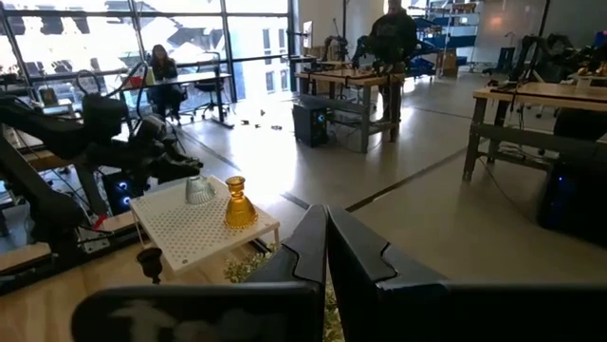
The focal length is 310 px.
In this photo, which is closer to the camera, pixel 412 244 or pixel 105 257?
pixel 105 257

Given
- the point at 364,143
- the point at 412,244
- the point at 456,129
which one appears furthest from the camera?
the point at 456,129

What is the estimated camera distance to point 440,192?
271.9cm

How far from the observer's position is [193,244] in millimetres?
568

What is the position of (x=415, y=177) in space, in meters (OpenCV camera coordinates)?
(1.114, 0.072, 3.018)

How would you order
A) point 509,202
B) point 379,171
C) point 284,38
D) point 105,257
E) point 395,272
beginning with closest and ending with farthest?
1. point 395,272
2. point 105,257
3. point 509,202
4. point 379,171
5. point 284,38

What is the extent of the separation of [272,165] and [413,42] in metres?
2.070

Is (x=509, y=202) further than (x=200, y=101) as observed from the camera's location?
No

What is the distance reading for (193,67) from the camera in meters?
4.372

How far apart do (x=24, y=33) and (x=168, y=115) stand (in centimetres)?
163.2

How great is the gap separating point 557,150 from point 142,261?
2821 mm

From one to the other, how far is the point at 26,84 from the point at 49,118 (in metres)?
3.778

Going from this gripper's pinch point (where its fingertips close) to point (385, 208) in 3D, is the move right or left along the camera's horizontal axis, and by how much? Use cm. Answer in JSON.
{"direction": "right", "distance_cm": 67.0}

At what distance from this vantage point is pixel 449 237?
2124mm

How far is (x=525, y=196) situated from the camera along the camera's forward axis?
2575 mm

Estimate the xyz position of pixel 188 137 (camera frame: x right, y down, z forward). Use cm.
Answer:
(-160.1, -45.8, 434.8)

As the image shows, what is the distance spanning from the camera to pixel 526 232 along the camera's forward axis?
2136 mm

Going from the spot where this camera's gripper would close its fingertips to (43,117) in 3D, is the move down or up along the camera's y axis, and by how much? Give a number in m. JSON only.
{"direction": "up", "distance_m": 0.122}

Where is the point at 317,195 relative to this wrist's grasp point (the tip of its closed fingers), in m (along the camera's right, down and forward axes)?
(0.126, 0.208, 2.660)

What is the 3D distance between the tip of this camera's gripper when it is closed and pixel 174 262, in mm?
495

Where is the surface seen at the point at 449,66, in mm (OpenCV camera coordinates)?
(2426, -1692, 5061)

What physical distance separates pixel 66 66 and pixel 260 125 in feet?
8.019

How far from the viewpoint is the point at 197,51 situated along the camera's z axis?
437.1cm

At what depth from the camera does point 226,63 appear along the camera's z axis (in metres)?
4.641

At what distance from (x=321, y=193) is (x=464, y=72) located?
3.890 meters

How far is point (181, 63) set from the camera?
427.6 cm
